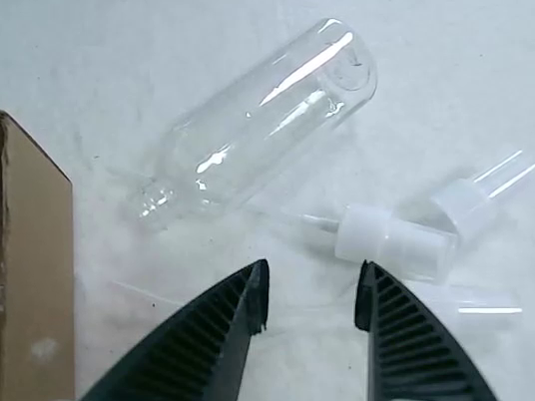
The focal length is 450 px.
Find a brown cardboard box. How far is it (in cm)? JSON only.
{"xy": [20, 349], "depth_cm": 13.6}
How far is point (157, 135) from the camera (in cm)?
21.8
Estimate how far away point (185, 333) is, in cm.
10.5
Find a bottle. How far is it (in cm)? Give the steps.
Position in the image: (235, 142)
Opposite edges: (138, 216), (365, 46)
Size in pixels = sqrt((365 - 138)^2 + (216 - 46)^2) = 284 px
Physical size: about 14.1 cm
Depth = focal length * physical size / size in pixels = 450 * 14.1 / 284 = 22.3 cm
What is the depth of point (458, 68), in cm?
22.6
